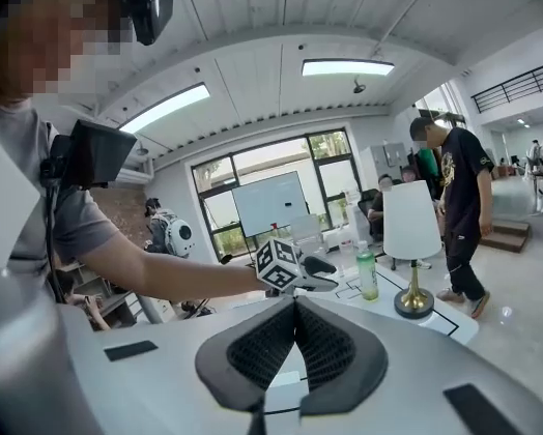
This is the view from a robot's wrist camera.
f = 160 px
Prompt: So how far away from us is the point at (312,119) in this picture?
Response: 9.0ft.

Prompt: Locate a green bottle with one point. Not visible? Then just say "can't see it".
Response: (367,273)

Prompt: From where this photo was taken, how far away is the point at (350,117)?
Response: 9.2ft.

